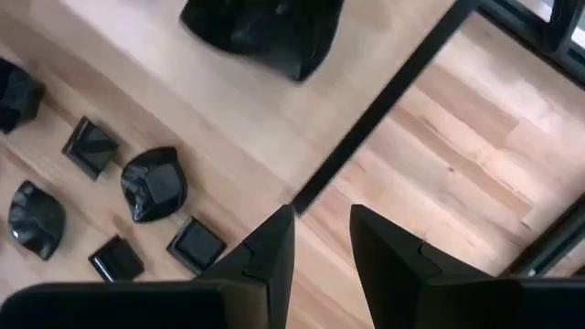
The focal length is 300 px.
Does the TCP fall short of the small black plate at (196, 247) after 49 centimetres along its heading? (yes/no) no
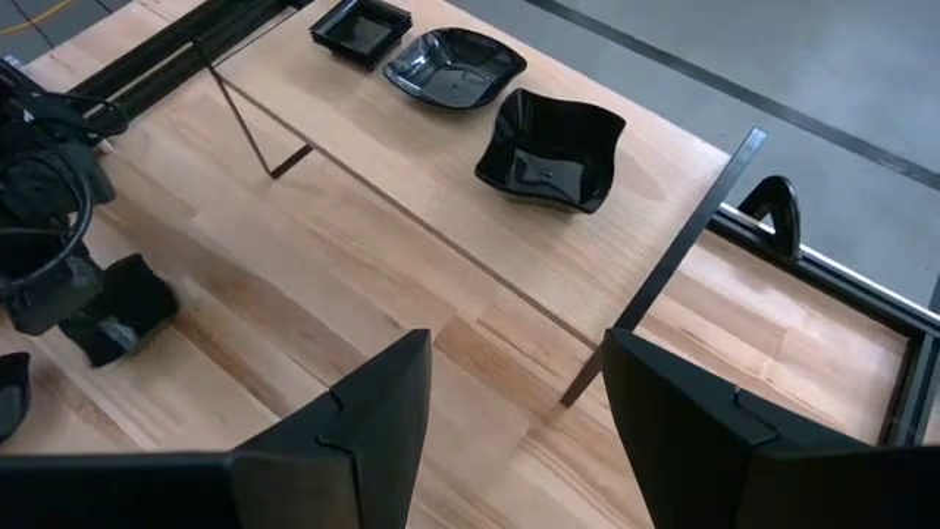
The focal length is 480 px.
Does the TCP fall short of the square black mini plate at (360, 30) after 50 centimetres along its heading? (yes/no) no
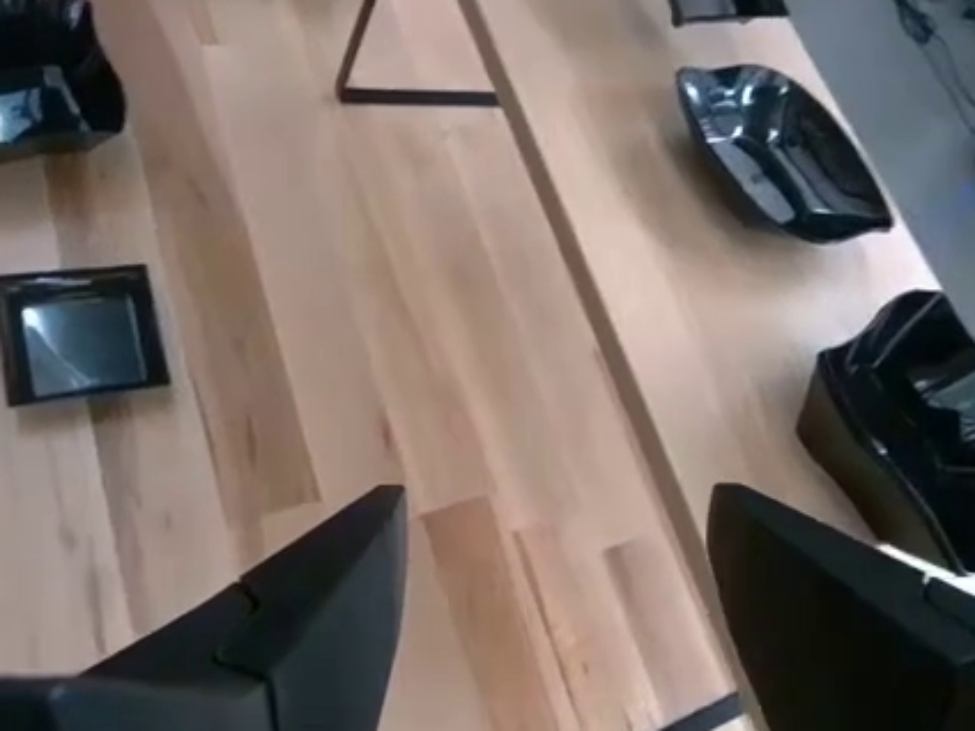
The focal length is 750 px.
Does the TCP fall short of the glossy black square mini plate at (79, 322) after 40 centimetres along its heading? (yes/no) no
